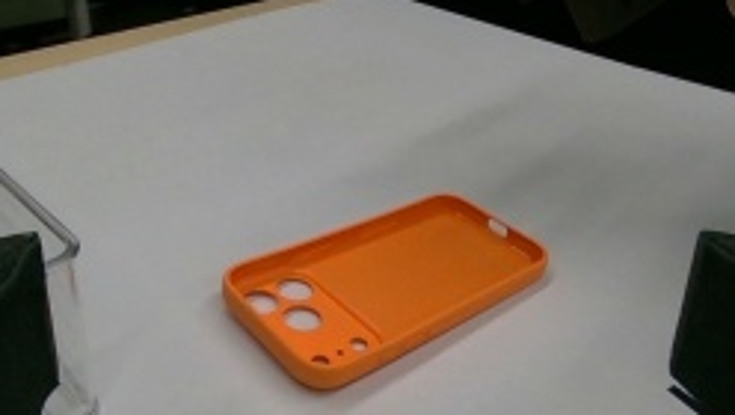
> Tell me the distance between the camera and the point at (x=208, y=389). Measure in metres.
0.243 meters
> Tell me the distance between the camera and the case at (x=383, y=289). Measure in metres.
0.305 meters
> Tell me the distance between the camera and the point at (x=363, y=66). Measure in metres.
0.561 meters
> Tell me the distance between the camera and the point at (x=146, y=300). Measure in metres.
0.280 meters
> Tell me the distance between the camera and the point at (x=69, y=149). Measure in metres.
0.386 meters
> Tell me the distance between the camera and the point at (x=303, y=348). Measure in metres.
0.263 meters
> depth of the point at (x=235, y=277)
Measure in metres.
0.286 meters
